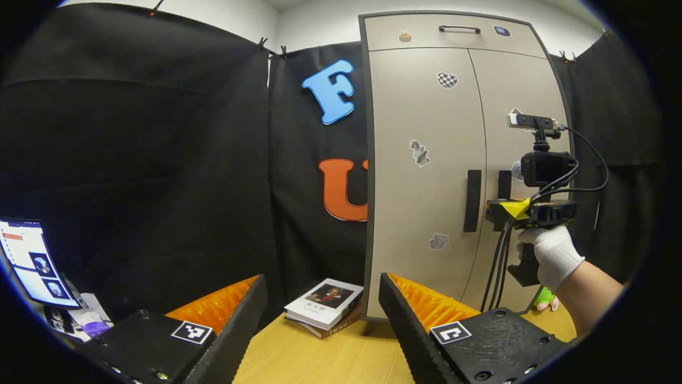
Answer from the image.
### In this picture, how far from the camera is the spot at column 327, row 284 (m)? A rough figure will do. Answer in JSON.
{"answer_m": 0.87}

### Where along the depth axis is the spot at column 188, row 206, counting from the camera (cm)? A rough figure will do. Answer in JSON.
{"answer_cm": 70}

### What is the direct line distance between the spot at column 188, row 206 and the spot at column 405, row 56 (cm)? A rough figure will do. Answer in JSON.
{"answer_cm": 88}

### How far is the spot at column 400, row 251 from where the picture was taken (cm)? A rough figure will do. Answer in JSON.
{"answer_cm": 52}

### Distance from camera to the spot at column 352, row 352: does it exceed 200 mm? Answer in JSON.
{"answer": true}

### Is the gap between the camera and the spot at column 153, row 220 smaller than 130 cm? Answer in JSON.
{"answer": true}

